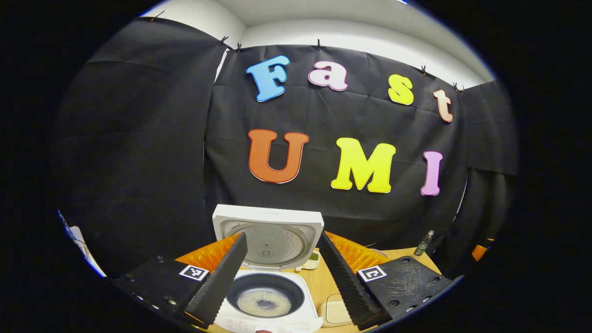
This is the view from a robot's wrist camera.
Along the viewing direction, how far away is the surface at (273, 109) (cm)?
Approx. 77.4 cm.

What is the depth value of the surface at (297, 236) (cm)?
Approx. 30.5 cm.

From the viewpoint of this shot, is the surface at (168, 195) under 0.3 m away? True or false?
False.

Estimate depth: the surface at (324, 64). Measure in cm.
Approx. 70.8 cm.

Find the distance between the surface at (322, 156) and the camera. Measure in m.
Approx. 0.765 m.

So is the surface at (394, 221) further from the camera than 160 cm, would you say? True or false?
False.

